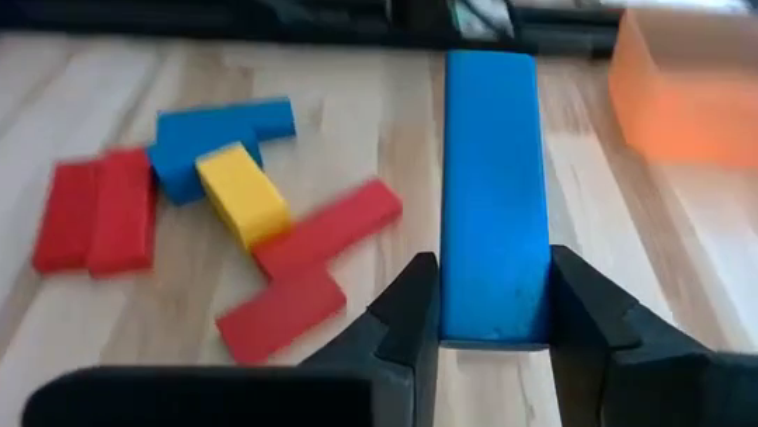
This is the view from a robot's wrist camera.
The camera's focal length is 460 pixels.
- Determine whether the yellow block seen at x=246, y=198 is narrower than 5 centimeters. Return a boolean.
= True
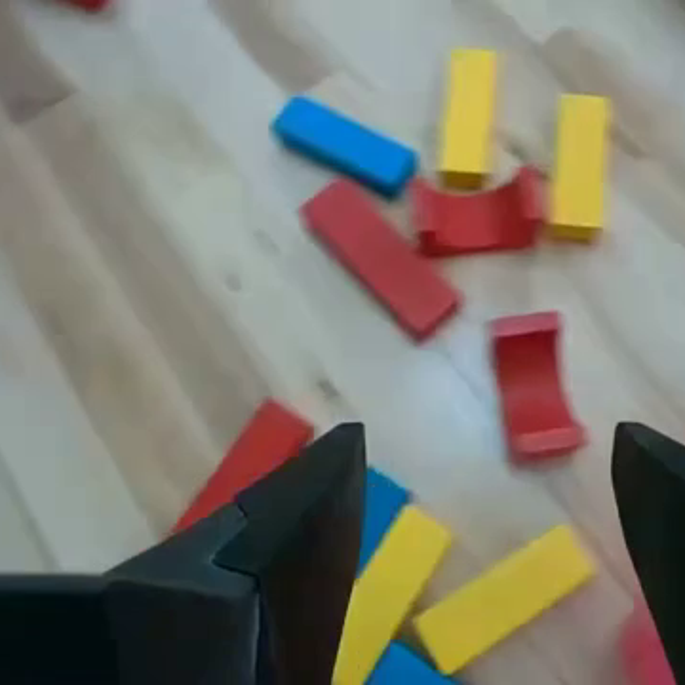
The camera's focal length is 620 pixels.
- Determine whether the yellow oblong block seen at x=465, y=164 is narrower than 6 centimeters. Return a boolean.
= True
